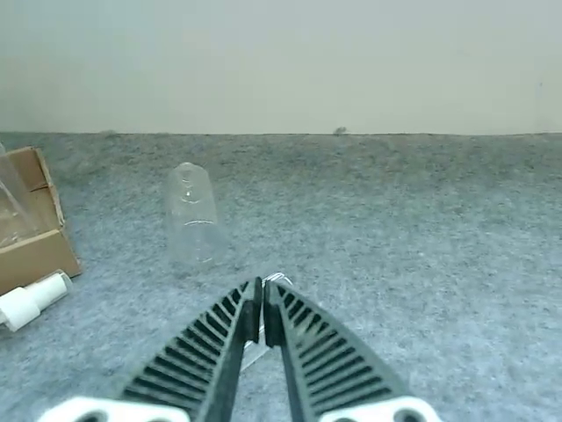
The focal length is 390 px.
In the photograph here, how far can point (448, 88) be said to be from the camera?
0.397 meters

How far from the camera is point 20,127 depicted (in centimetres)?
47.3

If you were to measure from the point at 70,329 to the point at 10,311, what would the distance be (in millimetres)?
34

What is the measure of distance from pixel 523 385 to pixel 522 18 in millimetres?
313

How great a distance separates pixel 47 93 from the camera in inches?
17.44

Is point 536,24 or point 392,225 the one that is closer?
point 392,225

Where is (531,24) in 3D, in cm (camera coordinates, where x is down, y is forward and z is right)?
(-16.8, 35.4, 21.6)

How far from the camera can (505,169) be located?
36.6 centimetres

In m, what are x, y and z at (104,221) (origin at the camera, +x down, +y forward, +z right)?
(0.008, 0.331, -0.156)

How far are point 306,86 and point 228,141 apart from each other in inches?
4.03

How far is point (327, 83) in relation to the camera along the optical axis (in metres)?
0.407

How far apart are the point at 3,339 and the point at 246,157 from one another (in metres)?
0.248

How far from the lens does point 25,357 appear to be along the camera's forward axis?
0.229 metres

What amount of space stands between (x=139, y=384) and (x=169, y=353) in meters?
0.011

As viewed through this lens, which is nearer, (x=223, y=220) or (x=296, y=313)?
(x=296, y=313)

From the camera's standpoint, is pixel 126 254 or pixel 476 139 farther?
pixel 476 139

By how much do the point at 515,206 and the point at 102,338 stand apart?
31.8 centimetres

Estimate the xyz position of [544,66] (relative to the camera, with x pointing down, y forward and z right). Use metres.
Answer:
(-0.137, 0.375, 0.241)

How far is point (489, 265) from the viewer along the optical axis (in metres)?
0.274

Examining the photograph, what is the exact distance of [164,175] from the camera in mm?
384

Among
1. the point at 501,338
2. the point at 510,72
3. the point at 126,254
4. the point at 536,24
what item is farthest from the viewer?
the point at 510,72

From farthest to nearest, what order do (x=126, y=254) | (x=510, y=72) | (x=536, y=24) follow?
(x=510, y=72), (x=536, y=24), (x=126, y=254)

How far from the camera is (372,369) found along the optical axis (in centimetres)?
8.7
